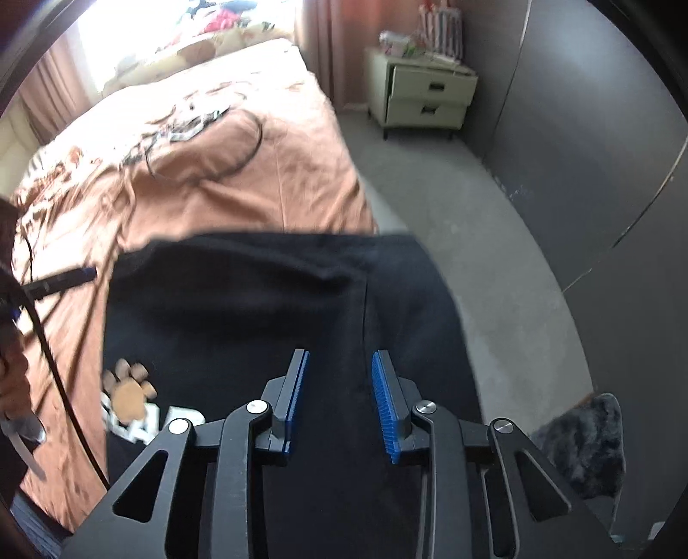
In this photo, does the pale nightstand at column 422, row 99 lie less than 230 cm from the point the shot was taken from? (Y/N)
Y.
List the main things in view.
bed, nightstand, black cloth, curtains, gripper
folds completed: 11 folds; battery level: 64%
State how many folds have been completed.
11 folds
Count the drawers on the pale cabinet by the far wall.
two
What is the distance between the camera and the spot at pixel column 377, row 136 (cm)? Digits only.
126.5
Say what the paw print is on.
The paw print is on the black cloth.
